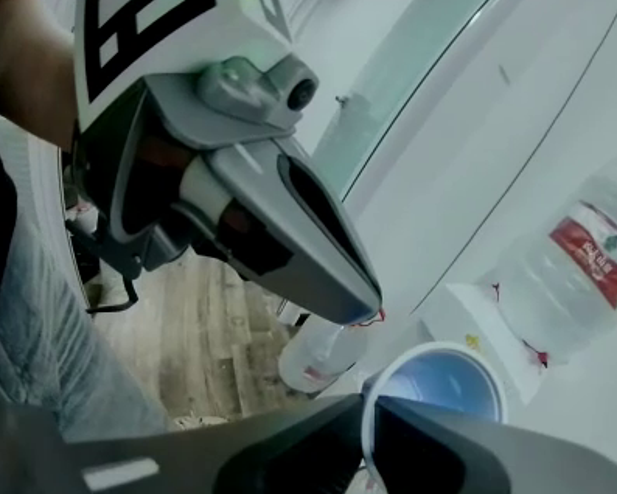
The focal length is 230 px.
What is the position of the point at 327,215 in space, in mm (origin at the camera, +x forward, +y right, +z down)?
(133, 10, -18)

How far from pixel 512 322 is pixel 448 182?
558 millimetres

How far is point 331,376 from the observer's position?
763 millimetres

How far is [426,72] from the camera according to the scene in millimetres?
576

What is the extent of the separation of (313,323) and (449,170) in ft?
2.436

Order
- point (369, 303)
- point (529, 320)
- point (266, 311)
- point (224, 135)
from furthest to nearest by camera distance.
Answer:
1. point (266, 311)
2. point (529, 320)
3. point (369, 303)
4. point (224, 135)

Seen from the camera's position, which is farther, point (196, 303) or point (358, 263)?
point (196, 303)

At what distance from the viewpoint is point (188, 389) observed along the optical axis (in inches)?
31.04

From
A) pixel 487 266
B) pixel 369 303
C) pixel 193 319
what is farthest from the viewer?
pixel 193 319

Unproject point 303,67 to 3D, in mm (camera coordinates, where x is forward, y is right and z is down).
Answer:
(102, -6, -85)

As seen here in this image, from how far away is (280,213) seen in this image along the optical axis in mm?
88

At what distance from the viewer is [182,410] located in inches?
28.27

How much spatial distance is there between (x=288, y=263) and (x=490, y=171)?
80.0 centimetres

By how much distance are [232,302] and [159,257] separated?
3.741 feet

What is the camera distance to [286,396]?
89.2 cm

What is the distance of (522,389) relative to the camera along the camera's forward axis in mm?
250

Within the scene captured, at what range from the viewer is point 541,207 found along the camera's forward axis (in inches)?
17.34

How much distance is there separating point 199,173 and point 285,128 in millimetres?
59

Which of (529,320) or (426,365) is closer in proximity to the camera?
(426,365)

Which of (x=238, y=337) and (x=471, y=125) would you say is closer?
(x=471, y=125)

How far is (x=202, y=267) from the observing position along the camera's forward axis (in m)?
1.266

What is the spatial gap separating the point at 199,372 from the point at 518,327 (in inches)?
42.06

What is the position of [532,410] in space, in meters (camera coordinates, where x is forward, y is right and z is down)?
(0.341, 0.575, 0.431)
